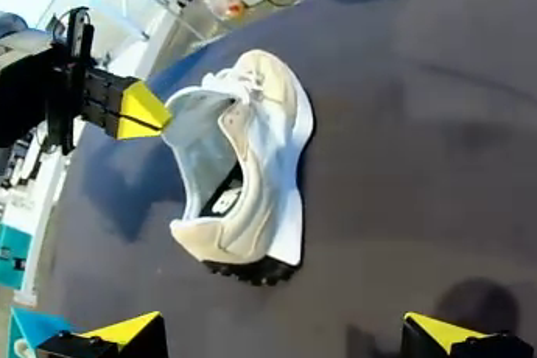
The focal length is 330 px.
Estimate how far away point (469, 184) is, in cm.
25.3
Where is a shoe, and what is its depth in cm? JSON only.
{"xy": [237, 133], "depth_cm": 28.9}
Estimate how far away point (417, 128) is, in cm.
29.9
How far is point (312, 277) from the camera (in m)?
0.31
